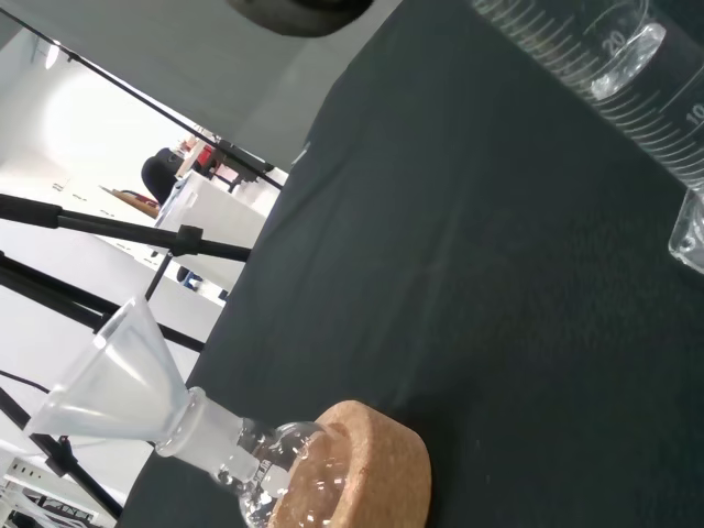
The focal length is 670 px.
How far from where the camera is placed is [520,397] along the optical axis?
0.774 ft

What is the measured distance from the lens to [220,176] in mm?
6542

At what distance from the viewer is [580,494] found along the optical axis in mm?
190

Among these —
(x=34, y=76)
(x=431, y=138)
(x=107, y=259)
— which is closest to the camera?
(x=431, y=138)

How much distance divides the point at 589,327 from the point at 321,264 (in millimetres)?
338

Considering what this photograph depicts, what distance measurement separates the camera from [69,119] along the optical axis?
647.0 centimetres

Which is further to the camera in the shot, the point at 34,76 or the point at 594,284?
the point at 34,76

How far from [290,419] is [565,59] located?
0.30 m

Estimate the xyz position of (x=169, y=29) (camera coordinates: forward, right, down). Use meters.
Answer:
(1.358, -0.370, -0.474)

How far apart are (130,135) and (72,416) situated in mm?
6951

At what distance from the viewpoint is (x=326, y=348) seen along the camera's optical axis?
1.409ft

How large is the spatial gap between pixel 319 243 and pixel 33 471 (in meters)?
1.93

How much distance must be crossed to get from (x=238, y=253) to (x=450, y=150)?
0.52m

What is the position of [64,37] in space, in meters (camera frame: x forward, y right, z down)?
(1.481, -0.633, -0.497)

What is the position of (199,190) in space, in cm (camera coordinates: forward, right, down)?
(282.8, -65.2, -31.3)

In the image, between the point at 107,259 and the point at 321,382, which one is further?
the point at 107,259

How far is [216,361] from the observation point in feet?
2.25

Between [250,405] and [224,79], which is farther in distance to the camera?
[224,79]

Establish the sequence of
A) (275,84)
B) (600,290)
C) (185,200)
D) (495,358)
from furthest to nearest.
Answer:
(185,200) > (275,84) > (495,358) > (600,290)

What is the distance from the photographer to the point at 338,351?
1.342 feet

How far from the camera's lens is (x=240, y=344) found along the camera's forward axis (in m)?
0.64

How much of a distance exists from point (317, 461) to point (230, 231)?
263.3 cm

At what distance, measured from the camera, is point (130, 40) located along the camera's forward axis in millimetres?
1415
